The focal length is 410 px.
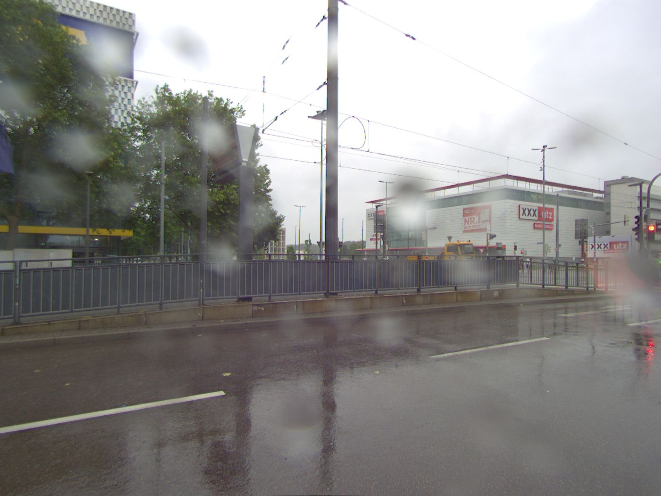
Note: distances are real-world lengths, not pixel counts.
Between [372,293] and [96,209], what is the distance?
31.2 m

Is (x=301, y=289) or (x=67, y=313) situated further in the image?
(x=301, y=289)

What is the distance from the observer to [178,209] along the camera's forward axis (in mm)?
37465

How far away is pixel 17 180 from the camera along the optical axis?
31.0 meters

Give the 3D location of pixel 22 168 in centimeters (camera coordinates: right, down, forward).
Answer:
(-2395, -595, 3110)

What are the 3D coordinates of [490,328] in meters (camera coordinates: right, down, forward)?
(4.81, 2.34, 12.33)

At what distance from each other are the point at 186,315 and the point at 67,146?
93.5ft

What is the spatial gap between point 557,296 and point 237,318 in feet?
35.1

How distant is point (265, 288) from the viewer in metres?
8.43

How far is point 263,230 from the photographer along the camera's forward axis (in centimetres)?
6036

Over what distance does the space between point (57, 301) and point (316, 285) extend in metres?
4.88

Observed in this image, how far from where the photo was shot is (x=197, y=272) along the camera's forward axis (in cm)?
776

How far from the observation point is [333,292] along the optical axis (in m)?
9.59

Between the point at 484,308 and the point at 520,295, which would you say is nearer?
the point at 484,308

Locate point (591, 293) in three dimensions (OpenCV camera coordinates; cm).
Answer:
(915, 153, 1450)

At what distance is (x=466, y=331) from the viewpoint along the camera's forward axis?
11.6 m

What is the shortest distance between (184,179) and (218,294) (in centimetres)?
2948

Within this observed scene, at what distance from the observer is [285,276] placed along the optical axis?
8.67 m

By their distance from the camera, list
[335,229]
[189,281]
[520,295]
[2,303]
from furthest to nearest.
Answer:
1. [520,295]
2. [335,229]
3. [189,281]
4. [2,303]

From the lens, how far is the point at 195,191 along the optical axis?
36.7 m

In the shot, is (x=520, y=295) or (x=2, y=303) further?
(x=520, y=295)

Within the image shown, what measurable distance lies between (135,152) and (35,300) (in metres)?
34.3

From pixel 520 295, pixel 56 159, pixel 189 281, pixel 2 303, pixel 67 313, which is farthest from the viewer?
pixel 56 159
